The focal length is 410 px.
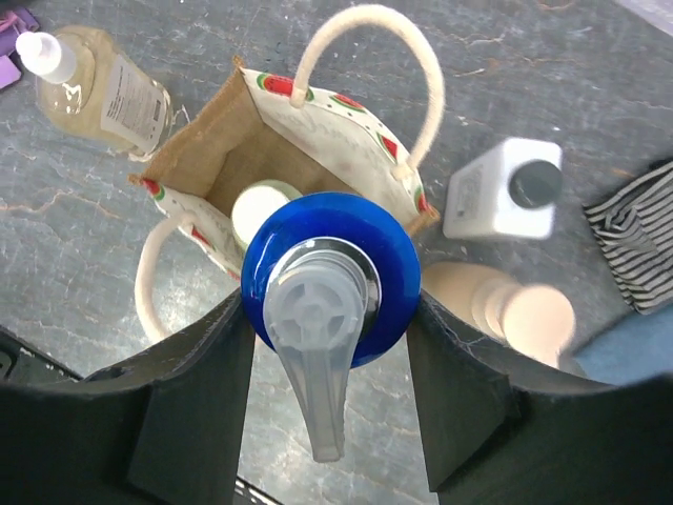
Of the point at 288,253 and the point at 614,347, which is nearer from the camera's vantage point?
the point at 288,253

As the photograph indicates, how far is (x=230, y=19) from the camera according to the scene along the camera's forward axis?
0.473 meters

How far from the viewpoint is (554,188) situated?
0.295 m

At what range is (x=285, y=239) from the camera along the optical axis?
0.412ft

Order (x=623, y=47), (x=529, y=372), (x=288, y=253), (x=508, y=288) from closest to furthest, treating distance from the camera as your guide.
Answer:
(x=529, y=372), (x=288, y=253), (x=508, y=288), (x=623, y=47)

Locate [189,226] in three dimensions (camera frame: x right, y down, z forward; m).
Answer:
(-0.118, -0.022, 0.330)

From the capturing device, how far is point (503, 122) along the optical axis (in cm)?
47.1

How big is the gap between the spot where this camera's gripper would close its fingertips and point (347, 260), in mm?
36

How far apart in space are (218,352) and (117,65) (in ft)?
1.146

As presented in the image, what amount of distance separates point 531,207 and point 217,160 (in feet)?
0.948

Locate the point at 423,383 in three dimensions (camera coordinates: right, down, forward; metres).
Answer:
(0.025, 0.038, 0.120)

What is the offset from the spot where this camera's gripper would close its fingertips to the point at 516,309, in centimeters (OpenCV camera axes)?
(12.0, 2.0, 11.8)

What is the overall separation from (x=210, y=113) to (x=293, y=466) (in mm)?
393

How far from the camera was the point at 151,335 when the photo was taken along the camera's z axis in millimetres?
237

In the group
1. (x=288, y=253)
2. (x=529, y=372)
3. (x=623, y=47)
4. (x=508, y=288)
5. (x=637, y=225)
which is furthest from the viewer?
(x=623, y=47)

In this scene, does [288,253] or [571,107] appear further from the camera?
[571,107]

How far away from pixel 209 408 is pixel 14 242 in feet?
1.720

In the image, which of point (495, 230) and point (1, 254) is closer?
point (495, 230)

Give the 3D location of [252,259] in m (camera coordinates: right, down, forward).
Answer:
(-0.026, 0.002, 0.128)

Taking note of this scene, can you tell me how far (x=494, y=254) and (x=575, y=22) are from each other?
0.932ft

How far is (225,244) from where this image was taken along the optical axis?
0.358 meters

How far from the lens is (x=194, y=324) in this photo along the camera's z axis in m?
0.106

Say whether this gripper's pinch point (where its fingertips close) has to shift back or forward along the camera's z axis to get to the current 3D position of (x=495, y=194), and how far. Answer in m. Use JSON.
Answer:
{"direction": "forward", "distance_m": 0.168}

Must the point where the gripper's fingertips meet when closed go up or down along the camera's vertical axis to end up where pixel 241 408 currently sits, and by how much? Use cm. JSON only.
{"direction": "down", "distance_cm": 2.8}

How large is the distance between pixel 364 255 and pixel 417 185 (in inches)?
8.81

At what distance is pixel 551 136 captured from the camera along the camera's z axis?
47.1 centimetres

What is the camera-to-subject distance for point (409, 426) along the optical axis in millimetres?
475
